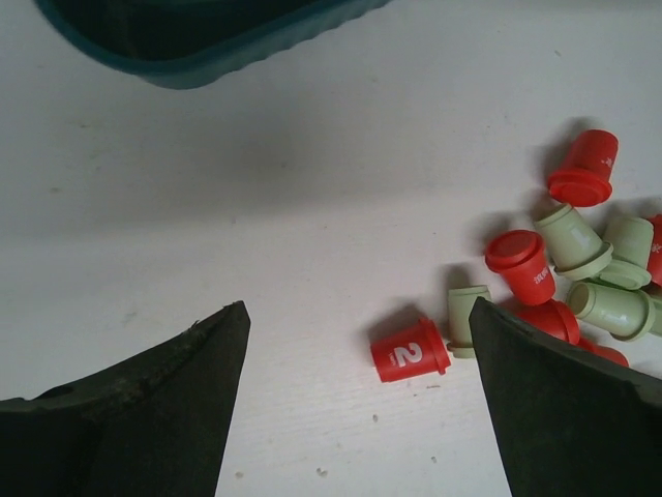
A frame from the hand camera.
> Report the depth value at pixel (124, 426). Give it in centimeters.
Its depth is about 7.0 centimeters.
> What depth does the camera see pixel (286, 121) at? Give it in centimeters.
The depth is 24.5 centimeters.
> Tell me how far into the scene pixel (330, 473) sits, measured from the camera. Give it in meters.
Maybe 0.269 meters.
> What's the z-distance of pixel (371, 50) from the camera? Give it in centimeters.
It's 24.9 centimeters away.
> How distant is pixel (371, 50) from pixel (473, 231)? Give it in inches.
My estimate is 5.2 inches.
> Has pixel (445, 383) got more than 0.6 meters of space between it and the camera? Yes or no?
no
